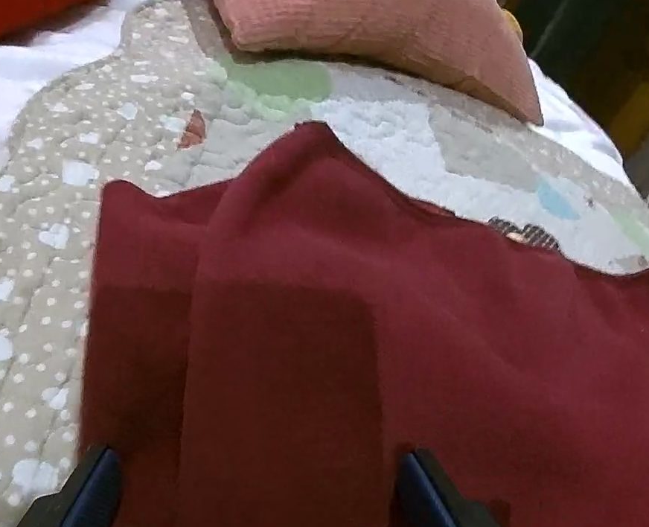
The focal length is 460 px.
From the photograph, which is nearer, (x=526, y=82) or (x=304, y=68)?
(x=304, y=68)

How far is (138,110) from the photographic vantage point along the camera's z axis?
0.227 meters

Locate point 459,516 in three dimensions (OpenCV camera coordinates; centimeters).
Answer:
(2.9, 5.0, 8.1)

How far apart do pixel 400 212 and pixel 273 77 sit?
0.154 m

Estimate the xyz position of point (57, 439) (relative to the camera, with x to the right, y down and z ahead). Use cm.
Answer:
(-7.9, 5.0, 11.2)

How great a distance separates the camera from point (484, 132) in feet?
1.301

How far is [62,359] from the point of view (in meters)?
0.129

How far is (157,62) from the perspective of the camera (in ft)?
0.894

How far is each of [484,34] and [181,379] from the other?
44.5 centimetres

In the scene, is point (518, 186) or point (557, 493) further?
point (518, 186)

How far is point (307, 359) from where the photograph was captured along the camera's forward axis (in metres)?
0.128

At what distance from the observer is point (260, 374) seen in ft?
0.398

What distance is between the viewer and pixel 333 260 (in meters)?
0.155

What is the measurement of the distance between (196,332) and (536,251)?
194 millimetres

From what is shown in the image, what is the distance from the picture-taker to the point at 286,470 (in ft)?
0.354

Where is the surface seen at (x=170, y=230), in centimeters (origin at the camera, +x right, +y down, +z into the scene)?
(-5.1, -1.2, 14.9)

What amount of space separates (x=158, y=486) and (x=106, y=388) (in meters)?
0.031

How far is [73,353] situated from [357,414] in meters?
0.093

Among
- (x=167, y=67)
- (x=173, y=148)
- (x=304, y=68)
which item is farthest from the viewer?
(x=304, y=68)

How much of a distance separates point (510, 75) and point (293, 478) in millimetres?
489

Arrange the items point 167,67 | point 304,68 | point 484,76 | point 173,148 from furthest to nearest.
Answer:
point 484,76
point 304,68
point 167,67
point 173,148

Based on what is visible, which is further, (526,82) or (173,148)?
(526,82)

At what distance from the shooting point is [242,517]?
0.099 meters
